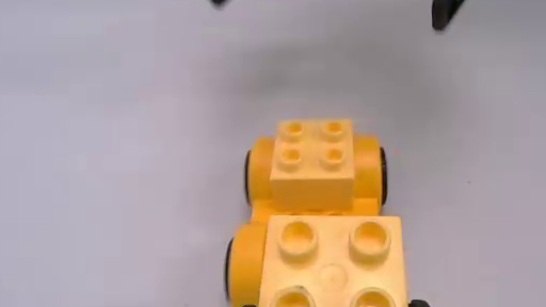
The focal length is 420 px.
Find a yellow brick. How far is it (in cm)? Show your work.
Position in the image: (311, 168)
Opposite edges: (272, 165), (353, 165)
Size in the image = 353 - 272 = 81 px
Physical size ≈ 3.1 cm
Distance = focal length × physical size / size in the image = 420 × 3.1 / 81 = 16.1 cm
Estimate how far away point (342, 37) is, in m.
0.305
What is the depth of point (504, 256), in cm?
17.6
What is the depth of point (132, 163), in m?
0.218
